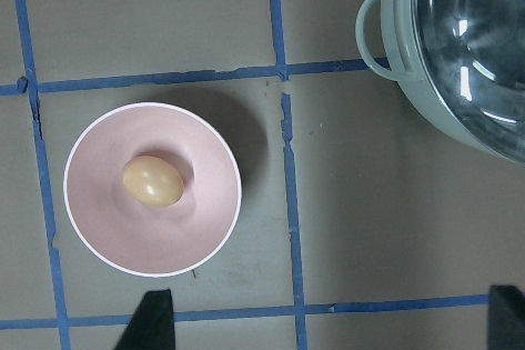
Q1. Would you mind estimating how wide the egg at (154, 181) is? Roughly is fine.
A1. 2 in.

